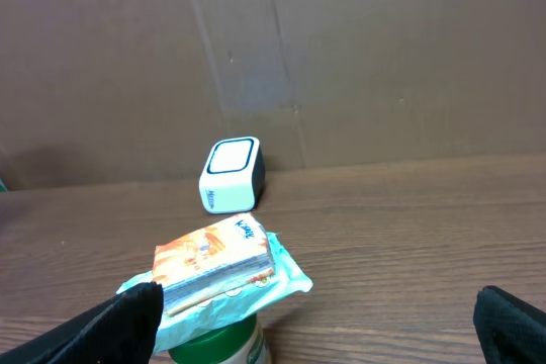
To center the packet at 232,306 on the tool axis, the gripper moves 57 millimetres to the left and 90 millimetres down.
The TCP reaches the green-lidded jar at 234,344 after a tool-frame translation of 59 millimetres to the left, 121 millimetres down and 83 millimetres forward.
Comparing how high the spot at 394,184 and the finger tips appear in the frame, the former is higher.
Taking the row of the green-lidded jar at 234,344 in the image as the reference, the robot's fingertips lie above it.
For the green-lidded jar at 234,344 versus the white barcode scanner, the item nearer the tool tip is the green-lidded jar.
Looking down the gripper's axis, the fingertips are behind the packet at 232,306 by 85 millimetres.
